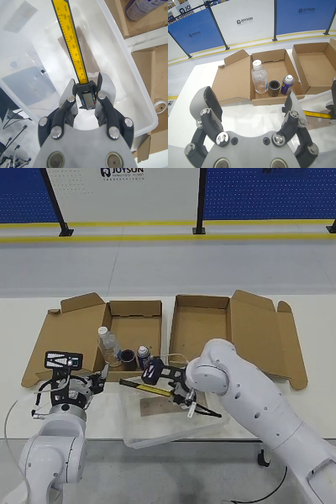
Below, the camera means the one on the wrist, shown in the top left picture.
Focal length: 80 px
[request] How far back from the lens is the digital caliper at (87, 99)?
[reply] 12.6 centimeters
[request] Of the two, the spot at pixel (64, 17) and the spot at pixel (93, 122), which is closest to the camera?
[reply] the spot at pixel (64, 17)
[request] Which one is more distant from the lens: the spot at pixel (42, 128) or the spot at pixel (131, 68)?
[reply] the spot at pixel (131, 68)
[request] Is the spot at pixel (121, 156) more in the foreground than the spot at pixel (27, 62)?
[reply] yes
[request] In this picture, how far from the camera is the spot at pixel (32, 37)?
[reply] 17.8 centimeters
